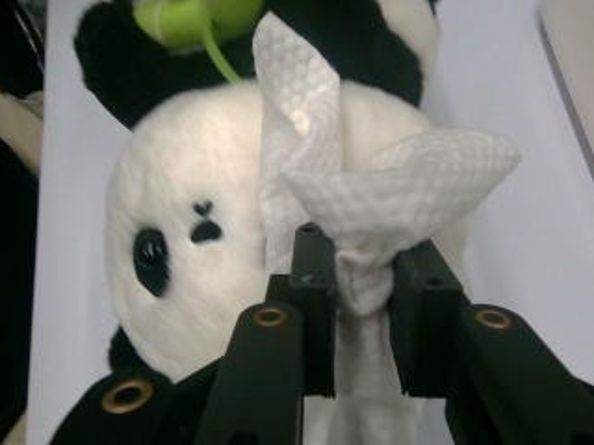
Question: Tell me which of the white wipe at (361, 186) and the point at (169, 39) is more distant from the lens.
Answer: the point at (169, 39)

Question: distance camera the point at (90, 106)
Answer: 251 mm

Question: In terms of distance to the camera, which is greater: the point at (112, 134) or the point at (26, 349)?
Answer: the point at (26, 349)

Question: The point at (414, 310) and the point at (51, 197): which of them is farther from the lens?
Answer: the point at (51, 197)

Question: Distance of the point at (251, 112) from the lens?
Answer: 95 mm

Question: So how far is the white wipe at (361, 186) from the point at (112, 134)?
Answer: 206 mm

